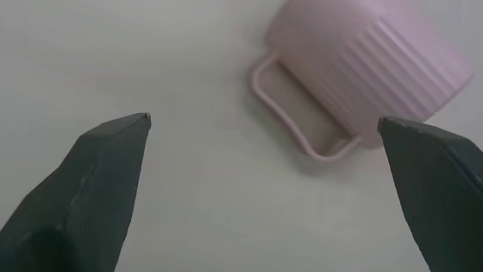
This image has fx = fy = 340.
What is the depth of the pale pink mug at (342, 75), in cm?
18.5
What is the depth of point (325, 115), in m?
0.210
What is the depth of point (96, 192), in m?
0.064
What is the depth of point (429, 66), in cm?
16.9
